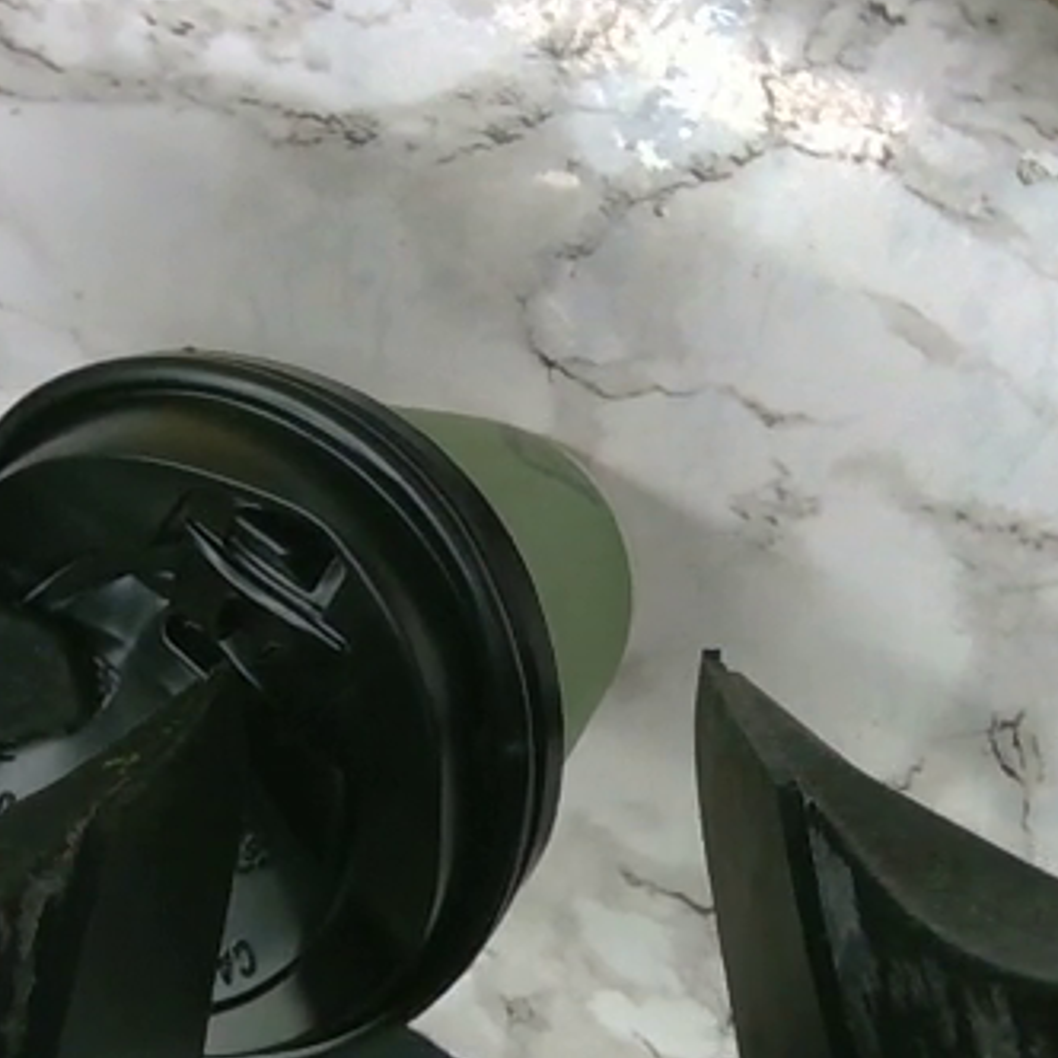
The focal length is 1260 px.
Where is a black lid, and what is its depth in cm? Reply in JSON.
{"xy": [218, 511], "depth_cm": 14.4}
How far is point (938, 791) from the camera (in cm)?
23.4
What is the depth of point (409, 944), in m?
0.146
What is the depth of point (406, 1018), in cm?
15.2
